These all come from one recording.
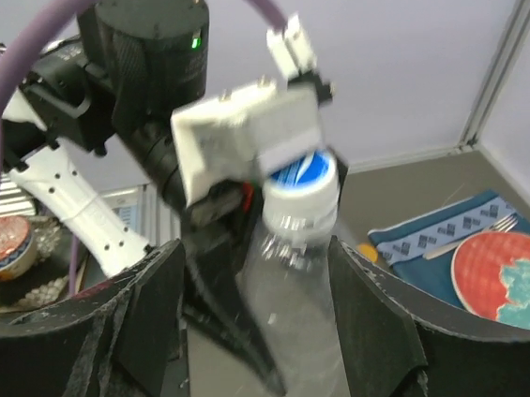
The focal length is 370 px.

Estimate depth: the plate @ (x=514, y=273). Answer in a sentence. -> That's 627 mm.
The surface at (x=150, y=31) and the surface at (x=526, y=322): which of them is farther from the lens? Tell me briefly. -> Probably the surface at (x=526, y=322).
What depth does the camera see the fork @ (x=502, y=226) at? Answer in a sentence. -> I'd estimate 700 mm.
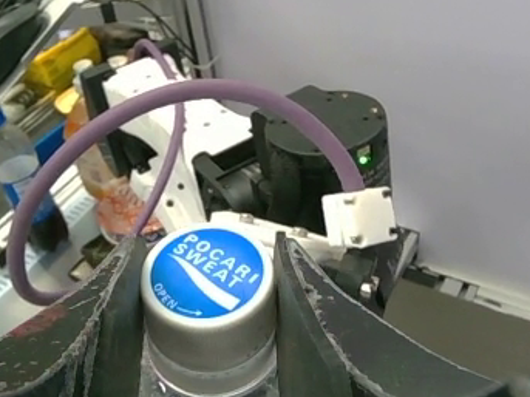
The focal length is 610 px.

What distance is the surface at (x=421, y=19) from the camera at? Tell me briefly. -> Around 619 mm.
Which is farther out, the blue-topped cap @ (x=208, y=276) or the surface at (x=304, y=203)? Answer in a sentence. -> The surface at (x=304, y=203) is the more distant one.
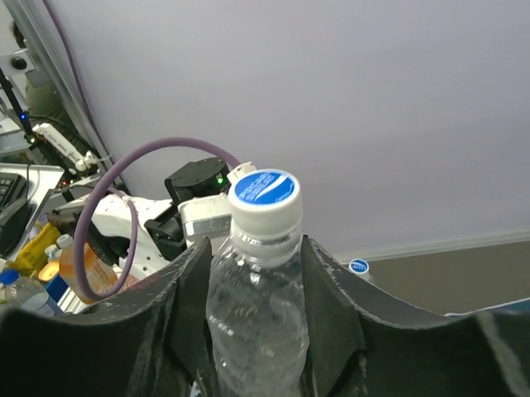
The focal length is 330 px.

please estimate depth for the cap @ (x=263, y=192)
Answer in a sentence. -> It's 127 mm away.
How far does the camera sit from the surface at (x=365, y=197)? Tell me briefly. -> Roughly 759 mm.
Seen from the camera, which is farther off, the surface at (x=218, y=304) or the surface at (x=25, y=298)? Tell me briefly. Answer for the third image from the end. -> Looks like the surface at (x=25, y=298).
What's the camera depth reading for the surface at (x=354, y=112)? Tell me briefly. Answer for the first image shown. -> About 803 mm.
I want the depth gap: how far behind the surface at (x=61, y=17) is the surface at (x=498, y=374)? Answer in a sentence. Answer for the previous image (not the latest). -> The surface at (x=498, y=374) is farther by 95 mm.
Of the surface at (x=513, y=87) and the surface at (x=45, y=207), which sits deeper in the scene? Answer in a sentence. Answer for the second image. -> I think the surface at (x=45, y=207).
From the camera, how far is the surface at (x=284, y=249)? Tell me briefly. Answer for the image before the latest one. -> About 132 mm.
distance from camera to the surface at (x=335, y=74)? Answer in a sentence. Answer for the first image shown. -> The surface at (x=335, y=74) sits about 726 mm away.
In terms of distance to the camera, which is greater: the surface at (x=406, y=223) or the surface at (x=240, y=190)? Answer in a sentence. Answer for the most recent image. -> It's the surface at (x=406, y=223).
